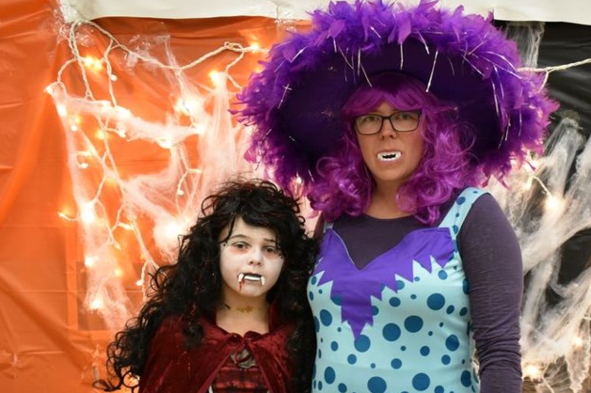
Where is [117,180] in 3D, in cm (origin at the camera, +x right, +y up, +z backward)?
(-55, 5, -200)

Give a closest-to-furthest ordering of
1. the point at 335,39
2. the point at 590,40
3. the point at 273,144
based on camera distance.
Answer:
the point at 335,39 → the point at 273,144 → the point at 590,40

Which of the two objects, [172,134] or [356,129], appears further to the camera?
[172,134]

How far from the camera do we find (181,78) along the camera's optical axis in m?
1.99

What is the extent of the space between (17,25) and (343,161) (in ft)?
3.96

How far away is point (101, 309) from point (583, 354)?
5.14 ft

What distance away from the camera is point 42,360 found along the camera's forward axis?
2024mm

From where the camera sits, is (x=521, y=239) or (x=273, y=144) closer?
(x=273, y=144)

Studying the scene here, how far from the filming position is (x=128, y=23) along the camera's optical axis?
1.98 m

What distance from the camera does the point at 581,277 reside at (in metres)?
1.94

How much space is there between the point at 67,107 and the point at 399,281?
129cm

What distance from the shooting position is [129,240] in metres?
2.01

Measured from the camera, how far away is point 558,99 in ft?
6.39

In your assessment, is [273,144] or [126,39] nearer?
[273,144]

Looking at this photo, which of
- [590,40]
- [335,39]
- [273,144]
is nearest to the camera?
[335,39]

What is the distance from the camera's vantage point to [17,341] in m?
2.03

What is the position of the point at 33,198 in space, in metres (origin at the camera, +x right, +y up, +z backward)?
(-0.82, -0.01, -2.03)

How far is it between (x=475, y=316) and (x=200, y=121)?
1.15 meters

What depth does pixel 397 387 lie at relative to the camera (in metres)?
1.20

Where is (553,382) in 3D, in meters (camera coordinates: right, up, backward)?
(0.85, -0.61, -1.95)

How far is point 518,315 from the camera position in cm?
114

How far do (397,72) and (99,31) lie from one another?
42.2 inches

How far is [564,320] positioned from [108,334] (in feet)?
4.82
